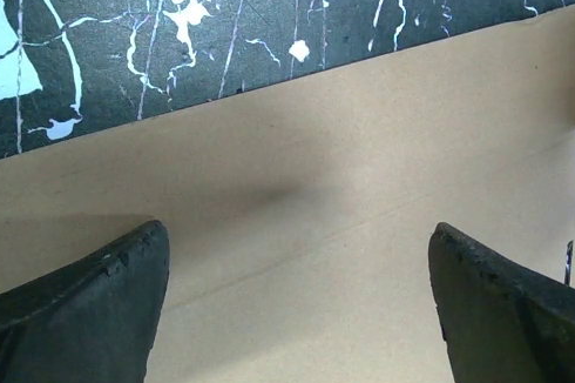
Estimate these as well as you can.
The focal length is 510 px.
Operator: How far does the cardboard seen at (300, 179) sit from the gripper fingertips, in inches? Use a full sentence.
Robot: Measured from the fingertips, the cardboard seen at (300, 179) is 1.0 inches away.
